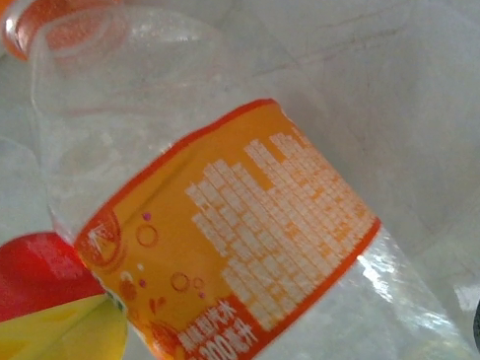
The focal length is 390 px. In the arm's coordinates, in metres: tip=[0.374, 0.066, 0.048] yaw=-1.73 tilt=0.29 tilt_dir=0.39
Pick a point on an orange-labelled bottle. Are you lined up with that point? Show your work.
Orange-labelled bottle: at (240, 246)
Where the gripper would land: (300, 314)
Gap right in the image ≈ -0.009 m
Gap up in the image ≈ 0.024 m
Image right, in the arm's axes = (cos(yaw), sin(yaw)) = (cos(-1.73), sin(-1.73)) = (-0.159, -0.987)
Image up, in the arm's axes = (-sin(yaw), cos(yaw)) = (0.987, -0.159)
Move = gap right × image right + gap up × image up = -0.009 × (-0.159, -0.987) + 0.024 × (0.987, -0.159) = (0.025, 0.005) m
New position = tip + move = (0.374, 0.066) + (0.025, 0.005) = (0.399, 0.071) m
Distance to move = √(0.025² + 0.005²) = 0.025 m
Lined up (within 0.02 m)? 0.025 ≥ 0.02, so no
